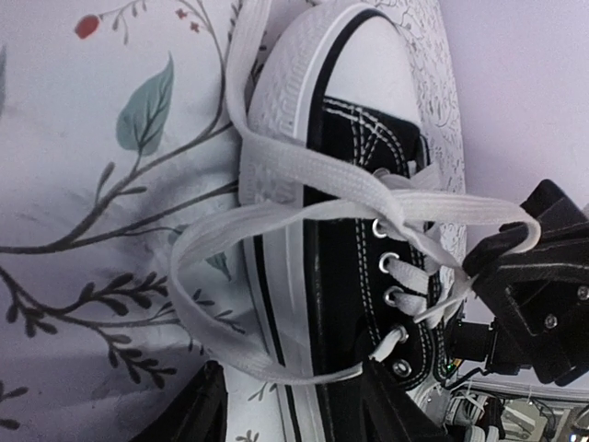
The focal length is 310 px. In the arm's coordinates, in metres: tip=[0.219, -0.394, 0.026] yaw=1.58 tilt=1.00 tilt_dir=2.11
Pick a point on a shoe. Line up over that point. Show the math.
Shoe: pixel (336, 218)
Where the gripper would land: (292, 375)
Error right in the image ≈ 0.008 m
Error up in the image ≈ 0.051 m
Image right, in the arm's axes = (cos(yaw), sin(yaw)) = (cos(1.58), sin(1.58)) = (-0.009, 1.000)
Image up, in the arm's axes = (-sin(yaw), cos(yaw)) = (-1.000, -0.009)
Move = error right × image right + error up × image up = 0.008 × (-0.009, 1.000) + 0.051 × (-1.000, -0.009) = (-0.051, 0.008) m
Target = tip + move = (0.219, -0.394) + (-0.051, 0.008) = (0.168, -0.386) m
Length of the move = √((-0.051)² + 0.008²) = 0.052 m
Lined up already (within 0.02 m)? 0.052 ≥ 0.02, so no
